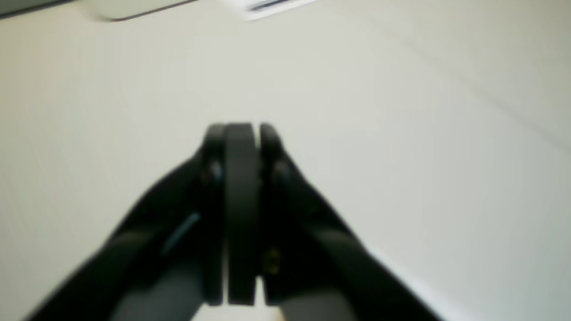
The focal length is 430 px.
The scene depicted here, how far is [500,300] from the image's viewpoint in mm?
265

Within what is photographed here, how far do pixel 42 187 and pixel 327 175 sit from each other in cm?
20.4

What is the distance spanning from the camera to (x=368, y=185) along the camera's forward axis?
306 millimetres

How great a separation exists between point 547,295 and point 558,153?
0.117 m

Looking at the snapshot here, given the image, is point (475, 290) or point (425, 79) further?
point (425, 79)

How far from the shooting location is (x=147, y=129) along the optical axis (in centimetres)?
32.6

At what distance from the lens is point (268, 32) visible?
405 mm

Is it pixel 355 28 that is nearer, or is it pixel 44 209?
pixel 44 209

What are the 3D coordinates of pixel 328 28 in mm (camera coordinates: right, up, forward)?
(38, 124, 412)

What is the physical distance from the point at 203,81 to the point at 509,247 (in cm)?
25.6

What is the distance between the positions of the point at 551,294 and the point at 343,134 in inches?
6.46

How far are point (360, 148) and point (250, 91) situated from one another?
10.2 centimetres

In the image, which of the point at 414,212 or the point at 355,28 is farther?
the point at 355,28

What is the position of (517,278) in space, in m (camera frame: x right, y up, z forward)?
(0.140, -0.072, 0.274)

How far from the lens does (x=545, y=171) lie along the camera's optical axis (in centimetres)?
32.3

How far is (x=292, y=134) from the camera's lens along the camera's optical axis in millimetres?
330

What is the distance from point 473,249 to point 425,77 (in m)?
0.157

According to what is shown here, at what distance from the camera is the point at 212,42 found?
39.2 centimetres

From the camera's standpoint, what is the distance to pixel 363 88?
14.37 inches

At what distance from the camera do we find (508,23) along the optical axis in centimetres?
42.7

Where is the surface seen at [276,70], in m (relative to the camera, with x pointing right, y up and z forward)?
(-0.009, 0.078, 0.374)
